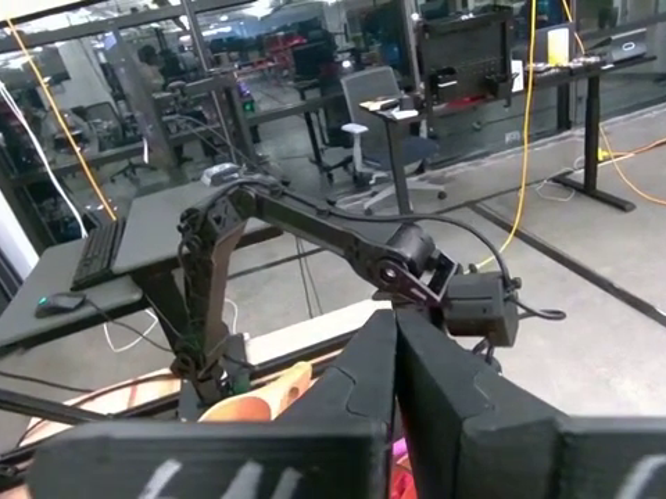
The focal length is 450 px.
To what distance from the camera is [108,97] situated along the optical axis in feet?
11.33

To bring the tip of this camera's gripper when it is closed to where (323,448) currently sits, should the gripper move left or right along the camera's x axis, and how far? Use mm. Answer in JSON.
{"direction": "left", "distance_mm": 17}

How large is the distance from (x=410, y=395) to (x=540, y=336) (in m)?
2.18

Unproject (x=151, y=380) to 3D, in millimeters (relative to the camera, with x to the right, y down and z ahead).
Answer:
(-366, 266, 930)

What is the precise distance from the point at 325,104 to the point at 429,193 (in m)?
1.16

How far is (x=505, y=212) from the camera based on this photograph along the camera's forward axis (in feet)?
10.56

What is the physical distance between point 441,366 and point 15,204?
4095 millimetres

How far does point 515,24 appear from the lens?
2.35 meters

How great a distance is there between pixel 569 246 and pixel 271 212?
2568mm

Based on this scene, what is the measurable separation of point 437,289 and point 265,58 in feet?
11.97

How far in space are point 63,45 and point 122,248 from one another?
2.87 metres

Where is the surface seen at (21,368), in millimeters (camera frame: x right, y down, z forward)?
(-1771, 676, 2639)

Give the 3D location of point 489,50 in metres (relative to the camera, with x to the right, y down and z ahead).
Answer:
(0.787, -1.003, 2.221)

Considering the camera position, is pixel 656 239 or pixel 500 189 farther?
pixel 500 189

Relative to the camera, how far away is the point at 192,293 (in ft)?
2.17

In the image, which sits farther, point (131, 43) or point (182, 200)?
point (182, 200)

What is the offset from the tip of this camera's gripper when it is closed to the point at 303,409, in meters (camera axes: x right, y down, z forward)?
(-0.020, 0.003, -0.047)

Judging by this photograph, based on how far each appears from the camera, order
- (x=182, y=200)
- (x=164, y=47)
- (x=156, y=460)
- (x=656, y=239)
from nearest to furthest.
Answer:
(x=156, y=460)
(x=182, y=200)
(x=656, y=239)
(x=164, y=47)

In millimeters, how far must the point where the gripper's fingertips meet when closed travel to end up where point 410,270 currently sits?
412

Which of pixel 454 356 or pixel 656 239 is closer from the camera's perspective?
pixel 454 356

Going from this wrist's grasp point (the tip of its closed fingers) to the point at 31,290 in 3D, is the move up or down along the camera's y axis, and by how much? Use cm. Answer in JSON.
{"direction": "down", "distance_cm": 9.7}

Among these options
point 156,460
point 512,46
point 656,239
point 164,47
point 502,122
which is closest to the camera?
point 156,460

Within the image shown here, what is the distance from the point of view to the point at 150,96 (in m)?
1.10

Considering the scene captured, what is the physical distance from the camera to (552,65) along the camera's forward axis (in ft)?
8.30

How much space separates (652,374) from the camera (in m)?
1.69

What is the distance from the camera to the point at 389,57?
3905 millimetres

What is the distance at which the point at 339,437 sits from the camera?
0.04 metres
